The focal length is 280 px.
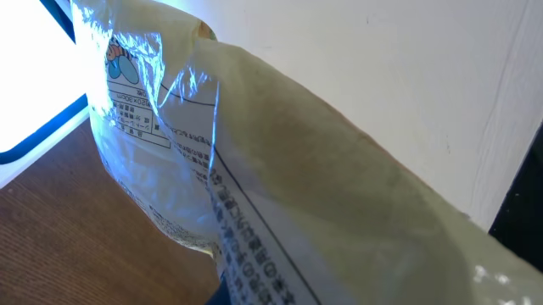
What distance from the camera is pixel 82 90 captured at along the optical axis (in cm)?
17.6

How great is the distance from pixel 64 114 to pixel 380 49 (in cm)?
20.6

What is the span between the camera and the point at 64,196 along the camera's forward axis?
0.800ft

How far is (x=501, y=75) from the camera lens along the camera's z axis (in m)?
0.167

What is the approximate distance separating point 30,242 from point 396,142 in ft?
1.006

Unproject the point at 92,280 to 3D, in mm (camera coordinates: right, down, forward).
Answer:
(-171, 126, 265)

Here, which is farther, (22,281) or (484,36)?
(22,281)

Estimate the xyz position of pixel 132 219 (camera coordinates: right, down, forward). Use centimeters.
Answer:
(-15.7, 7.8, 31.6)

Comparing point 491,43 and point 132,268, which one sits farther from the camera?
point 132,268

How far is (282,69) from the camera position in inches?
8.18

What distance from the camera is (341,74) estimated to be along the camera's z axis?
0.656 feet

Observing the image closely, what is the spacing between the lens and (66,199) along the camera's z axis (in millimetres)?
246

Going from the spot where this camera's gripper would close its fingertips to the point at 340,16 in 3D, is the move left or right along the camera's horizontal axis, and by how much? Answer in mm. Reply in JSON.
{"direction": "right", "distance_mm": 45}

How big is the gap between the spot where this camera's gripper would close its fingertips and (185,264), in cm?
35.7

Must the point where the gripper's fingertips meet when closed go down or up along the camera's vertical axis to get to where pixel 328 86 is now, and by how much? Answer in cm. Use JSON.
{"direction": "up", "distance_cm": 8.4}

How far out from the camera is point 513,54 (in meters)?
0.158

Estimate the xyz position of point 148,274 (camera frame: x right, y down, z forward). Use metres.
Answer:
(-0.147, 0.150, 0.335)

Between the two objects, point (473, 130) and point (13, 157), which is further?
point (473, 130)

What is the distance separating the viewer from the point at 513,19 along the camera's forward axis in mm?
148

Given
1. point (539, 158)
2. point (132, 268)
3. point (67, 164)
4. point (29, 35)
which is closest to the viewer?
point (29, 35)

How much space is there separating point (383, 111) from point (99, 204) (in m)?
0.281

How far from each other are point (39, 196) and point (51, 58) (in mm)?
129

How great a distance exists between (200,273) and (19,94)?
14.50 inches

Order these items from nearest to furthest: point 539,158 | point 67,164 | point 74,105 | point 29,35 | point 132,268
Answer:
point 29,35, point 74,105, point 539,158, point 67,164, point 132,268

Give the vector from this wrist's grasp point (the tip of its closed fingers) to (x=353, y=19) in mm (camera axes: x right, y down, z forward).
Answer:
(53, -119, 78)

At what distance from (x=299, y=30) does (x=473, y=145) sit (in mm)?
155

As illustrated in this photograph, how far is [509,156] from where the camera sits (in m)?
0.202
